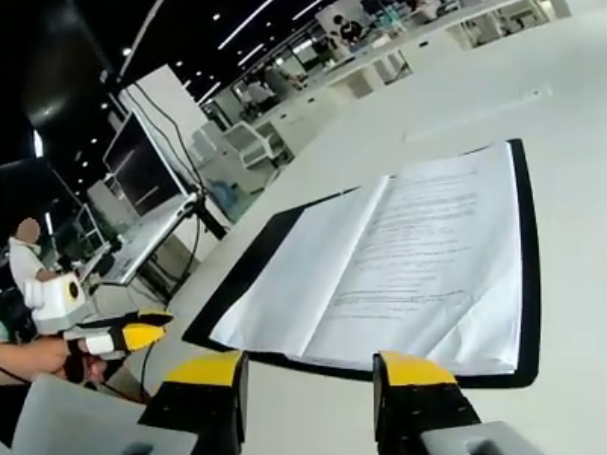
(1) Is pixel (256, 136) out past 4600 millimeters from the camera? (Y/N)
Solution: N.
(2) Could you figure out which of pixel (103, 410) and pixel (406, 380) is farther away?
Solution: Pixel (103, 410).
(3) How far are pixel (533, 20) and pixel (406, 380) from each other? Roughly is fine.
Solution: 4320 millimeters.
